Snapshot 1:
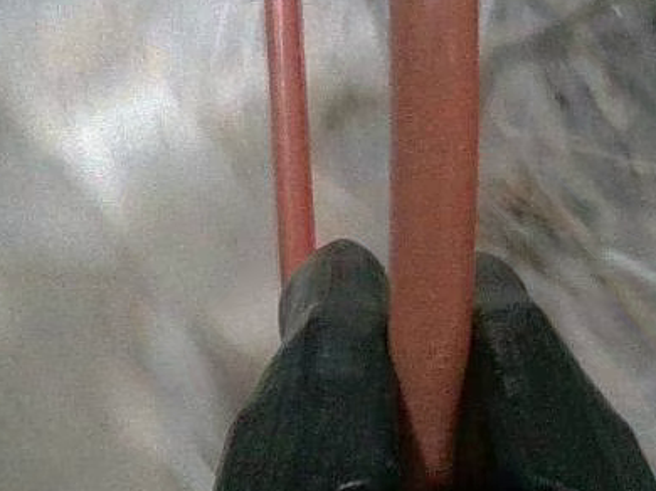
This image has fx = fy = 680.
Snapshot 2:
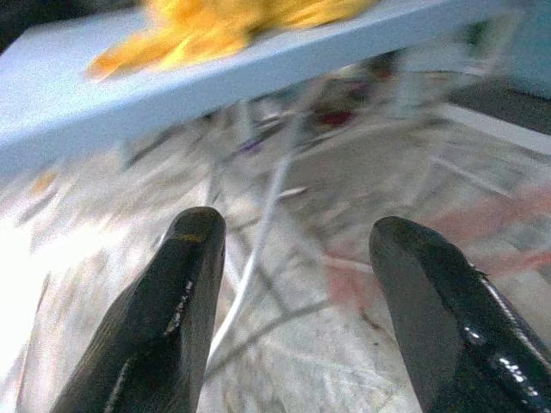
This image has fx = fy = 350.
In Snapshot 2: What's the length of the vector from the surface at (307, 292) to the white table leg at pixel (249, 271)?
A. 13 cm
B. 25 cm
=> B. 25 cm
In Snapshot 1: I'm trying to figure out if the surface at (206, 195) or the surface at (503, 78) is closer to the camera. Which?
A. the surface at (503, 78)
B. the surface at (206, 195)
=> B. the surface at (206, 195)
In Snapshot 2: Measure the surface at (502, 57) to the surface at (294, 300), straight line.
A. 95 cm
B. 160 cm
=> A. 95 cm
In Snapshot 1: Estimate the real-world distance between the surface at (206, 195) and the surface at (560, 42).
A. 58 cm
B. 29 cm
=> A. 58 cm
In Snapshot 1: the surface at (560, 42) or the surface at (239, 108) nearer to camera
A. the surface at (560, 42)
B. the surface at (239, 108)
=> B. the surface at (239, 108)
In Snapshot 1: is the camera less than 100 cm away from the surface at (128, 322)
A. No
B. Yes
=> B. Yes
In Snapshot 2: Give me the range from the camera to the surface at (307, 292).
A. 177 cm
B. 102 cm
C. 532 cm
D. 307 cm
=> B. 102 cm
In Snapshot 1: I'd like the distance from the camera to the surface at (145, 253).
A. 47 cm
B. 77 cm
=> B. 77 cm
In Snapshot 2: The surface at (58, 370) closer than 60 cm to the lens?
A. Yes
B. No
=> B. No
